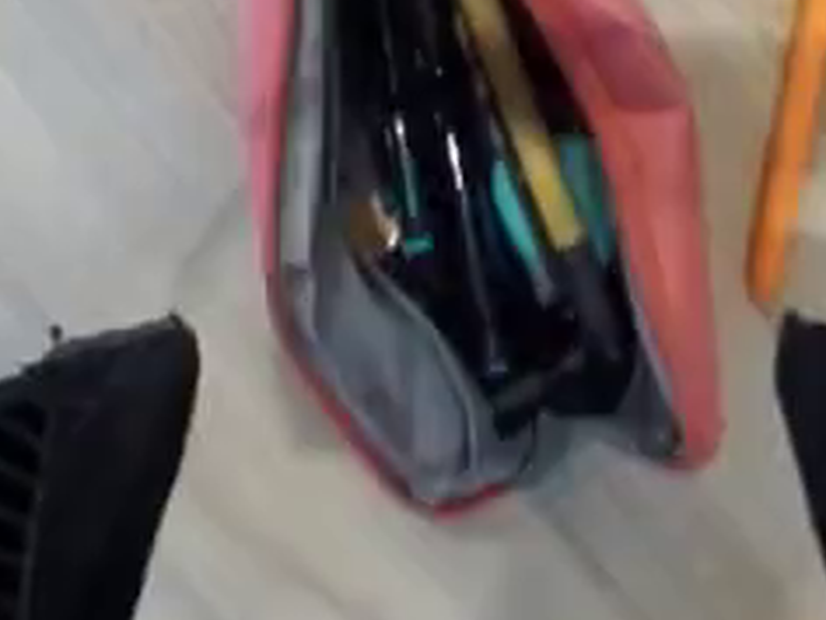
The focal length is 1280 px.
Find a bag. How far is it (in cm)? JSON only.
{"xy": [467, 96], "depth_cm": 34.3}
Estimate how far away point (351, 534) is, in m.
0.40
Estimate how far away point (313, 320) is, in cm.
27.9
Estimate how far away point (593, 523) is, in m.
0.40
